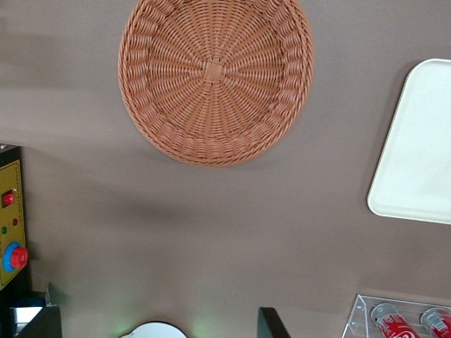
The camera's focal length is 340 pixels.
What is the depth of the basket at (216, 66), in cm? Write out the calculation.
Actual size: about 28.9 cm
Opposite edges: (119, 80), (310, 80)
Size in the image = 310 - 119 = 191 px
Distance from the camera = focal length * actual size / size in the image = 340 * 28.9 / 191 = 51.4 cm
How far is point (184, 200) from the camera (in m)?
0.641
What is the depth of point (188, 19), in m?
0.523
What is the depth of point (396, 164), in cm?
57.8
